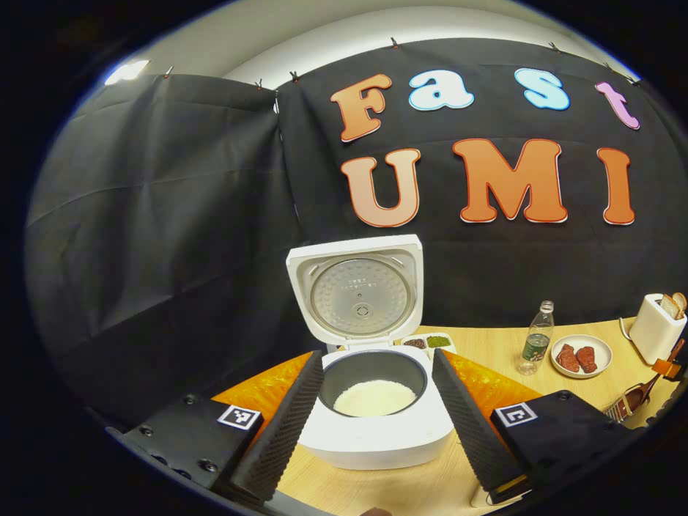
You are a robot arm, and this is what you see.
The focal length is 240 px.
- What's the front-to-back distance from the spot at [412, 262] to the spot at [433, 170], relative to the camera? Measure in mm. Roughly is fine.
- About 284 mm
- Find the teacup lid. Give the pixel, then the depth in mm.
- Not in the image
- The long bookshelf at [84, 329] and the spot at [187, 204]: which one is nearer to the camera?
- Not found
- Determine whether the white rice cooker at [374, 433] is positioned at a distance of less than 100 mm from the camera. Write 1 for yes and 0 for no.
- 0
